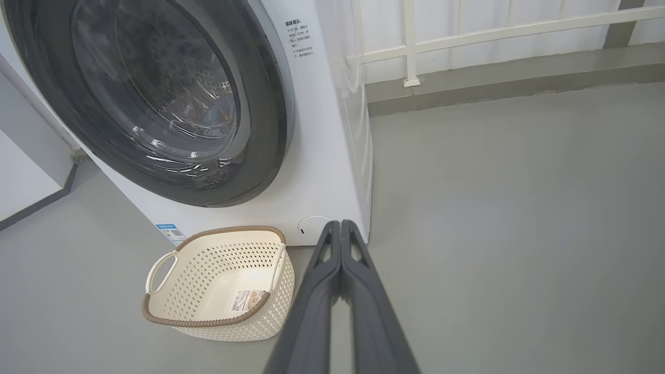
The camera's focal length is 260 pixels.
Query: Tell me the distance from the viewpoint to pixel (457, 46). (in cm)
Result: 99.8 centimetres
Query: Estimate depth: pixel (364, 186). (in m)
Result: 0.557 metres
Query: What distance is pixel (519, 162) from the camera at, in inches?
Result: 27.1 inches
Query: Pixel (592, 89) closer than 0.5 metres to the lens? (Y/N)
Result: N
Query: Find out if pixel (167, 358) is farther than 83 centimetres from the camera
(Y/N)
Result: N
